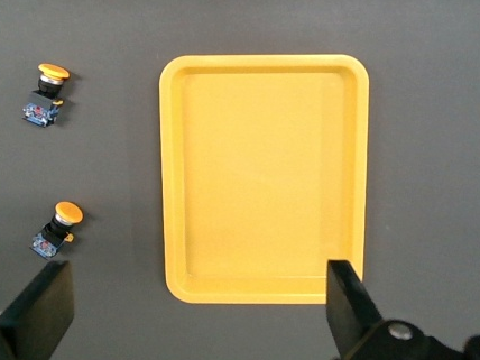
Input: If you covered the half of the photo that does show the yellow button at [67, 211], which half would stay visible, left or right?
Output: right
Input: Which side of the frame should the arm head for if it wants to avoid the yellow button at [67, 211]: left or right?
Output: right
